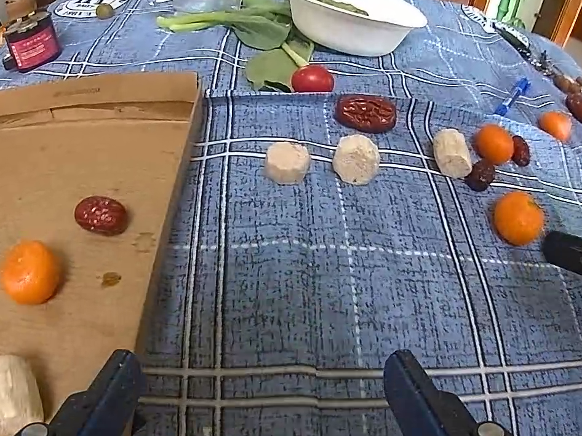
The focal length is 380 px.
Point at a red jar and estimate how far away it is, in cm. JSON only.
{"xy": [32, 44], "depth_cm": 30.4}
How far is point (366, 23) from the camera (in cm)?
27.8
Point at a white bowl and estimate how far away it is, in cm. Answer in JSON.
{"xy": [357, 16], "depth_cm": 26.5}
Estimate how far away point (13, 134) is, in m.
0.261
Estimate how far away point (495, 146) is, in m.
0.242
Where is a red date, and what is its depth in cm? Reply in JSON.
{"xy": [100, 214], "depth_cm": 19.5}
